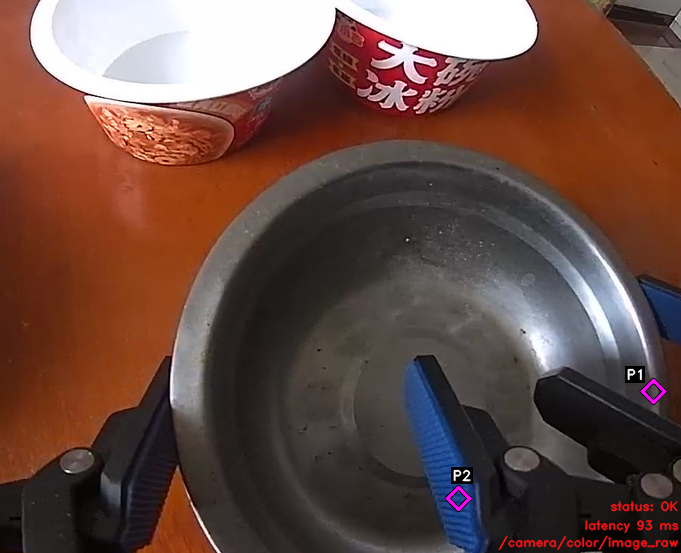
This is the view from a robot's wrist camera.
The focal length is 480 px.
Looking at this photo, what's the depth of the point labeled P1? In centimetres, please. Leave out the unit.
12.5
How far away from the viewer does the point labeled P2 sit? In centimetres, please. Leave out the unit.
8.1
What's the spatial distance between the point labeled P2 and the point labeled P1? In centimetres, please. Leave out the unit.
8.8
